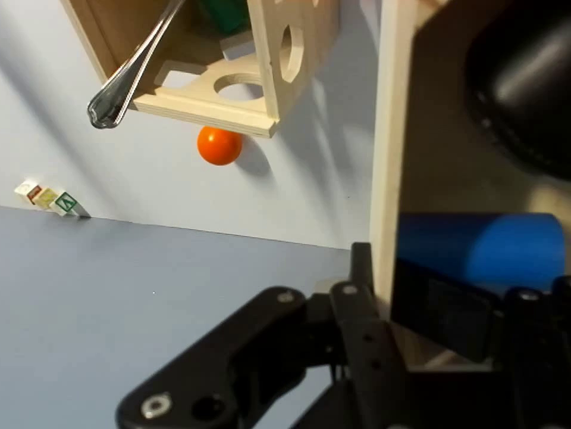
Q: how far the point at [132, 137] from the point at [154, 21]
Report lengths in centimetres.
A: 29
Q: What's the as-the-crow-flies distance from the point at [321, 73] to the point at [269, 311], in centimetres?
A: 34
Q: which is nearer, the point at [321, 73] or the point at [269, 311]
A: point at [269, 311]
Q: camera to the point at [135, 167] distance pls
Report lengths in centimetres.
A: 66
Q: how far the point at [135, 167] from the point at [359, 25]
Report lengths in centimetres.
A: 42
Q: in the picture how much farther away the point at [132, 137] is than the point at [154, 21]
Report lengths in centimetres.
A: 27
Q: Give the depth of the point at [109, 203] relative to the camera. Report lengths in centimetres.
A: 78
